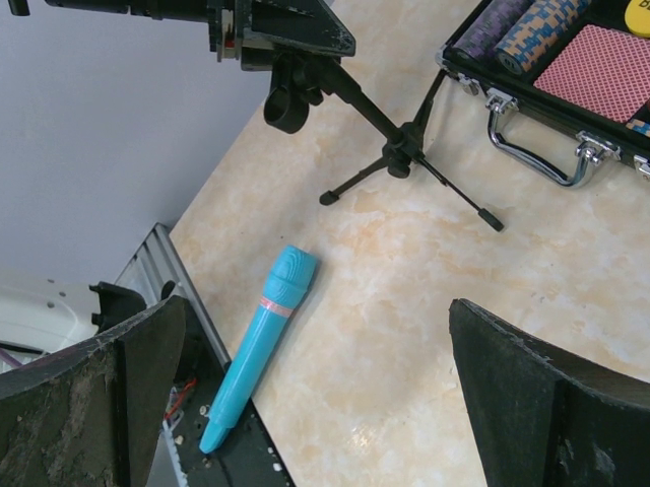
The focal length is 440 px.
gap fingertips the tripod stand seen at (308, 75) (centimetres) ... 23
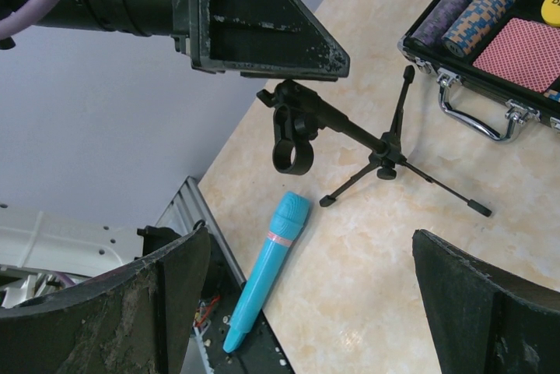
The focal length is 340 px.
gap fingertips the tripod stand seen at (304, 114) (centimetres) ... 14
